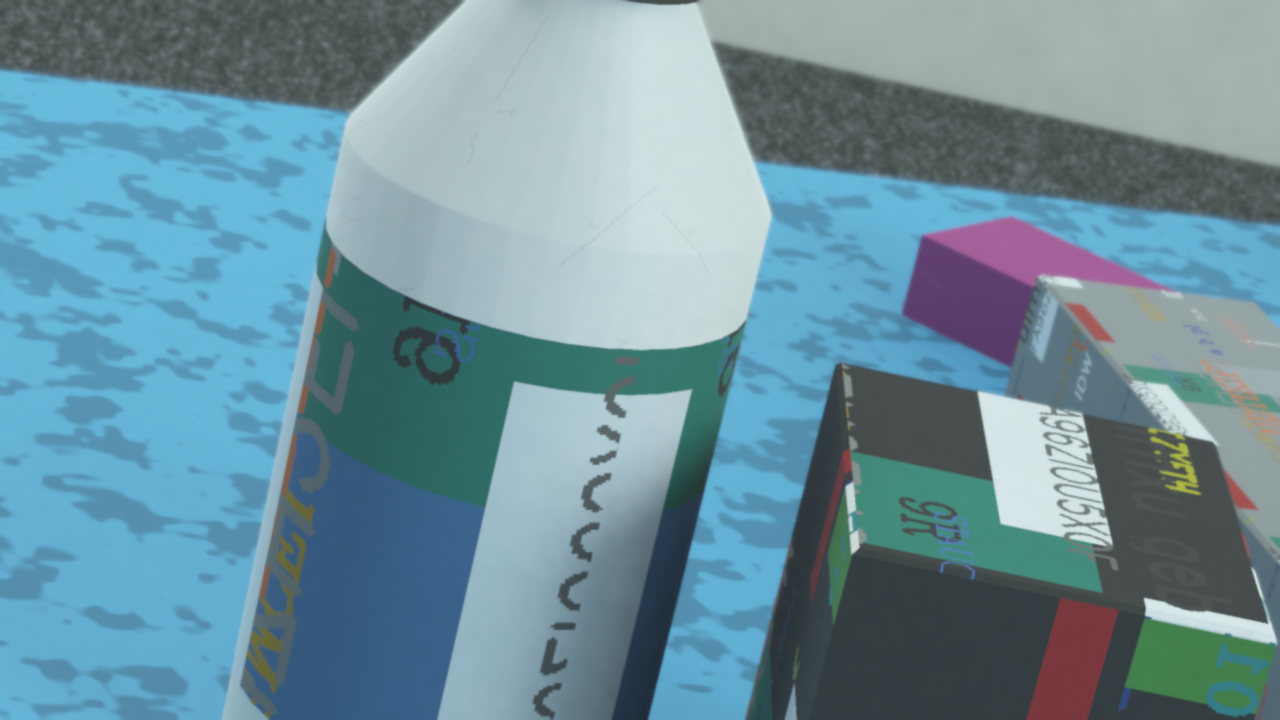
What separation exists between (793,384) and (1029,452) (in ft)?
0.737

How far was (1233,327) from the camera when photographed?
0.800m

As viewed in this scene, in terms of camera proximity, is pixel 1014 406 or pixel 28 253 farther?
pixel 28 253

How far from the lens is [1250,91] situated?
142.91 inches

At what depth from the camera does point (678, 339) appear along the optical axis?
0.583 meters

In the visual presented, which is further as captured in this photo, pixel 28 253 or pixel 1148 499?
pixel 28 253

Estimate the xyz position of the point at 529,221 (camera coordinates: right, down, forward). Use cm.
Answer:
(-1.5, -1.8, 57.1)

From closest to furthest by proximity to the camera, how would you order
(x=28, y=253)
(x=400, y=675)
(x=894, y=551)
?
(x=894, y=551)
(x=400, y=675)
(x=28, y=253)

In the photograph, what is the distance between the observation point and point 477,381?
22.75 inches

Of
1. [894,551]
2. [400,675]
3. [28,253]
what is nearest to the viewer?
[894,551]

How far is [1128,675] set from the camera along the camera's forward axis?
56.0 centimetres

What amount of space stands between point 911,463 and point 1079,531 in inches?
1.01

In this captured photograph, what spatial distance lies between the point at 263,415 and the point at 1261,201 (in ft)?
9.368

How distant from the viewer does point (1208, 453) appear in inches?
24.29

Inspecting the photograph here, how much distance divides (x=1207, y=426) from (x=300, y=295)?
0.577 ft

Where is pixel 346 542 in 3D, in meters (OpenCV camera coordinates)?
(-0.040, 0.025, 0.592)

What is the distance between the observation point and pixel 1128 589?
56.2 cm

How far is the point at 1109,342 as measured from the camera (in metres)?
0.777

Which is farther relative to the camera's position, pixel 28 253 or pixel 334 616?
pixel 28 253

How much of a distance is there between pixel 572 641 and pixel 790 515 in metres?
0.171

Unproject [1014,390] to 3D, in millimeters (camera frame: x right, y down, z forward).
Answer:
(70, 6, 809)

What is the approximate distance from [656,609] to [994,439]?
0.053 metres

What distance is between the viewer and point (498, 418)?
0.579 meters
